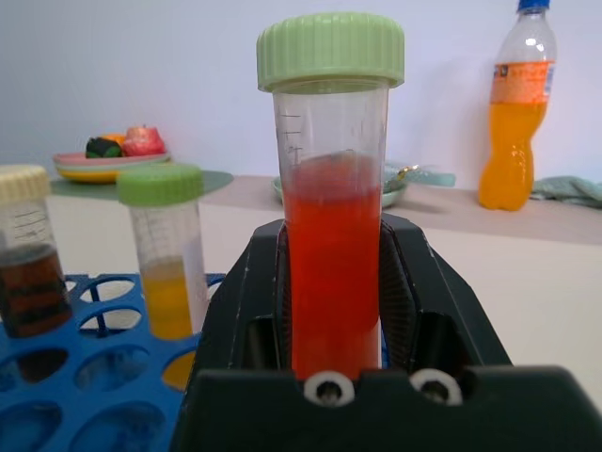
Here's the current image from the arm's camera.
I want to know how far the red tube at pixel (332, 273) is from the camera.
0.085 m
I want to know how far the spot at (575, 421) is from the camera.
0.053 m
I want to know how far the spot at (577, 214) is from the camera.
0.473 m
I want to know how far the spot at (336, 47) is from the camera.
0.069 m
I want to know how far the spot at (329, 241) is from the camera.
0.083 m
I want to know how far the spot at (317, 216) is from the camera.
0.082 m
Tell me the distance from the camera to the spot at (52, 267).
0.166 m
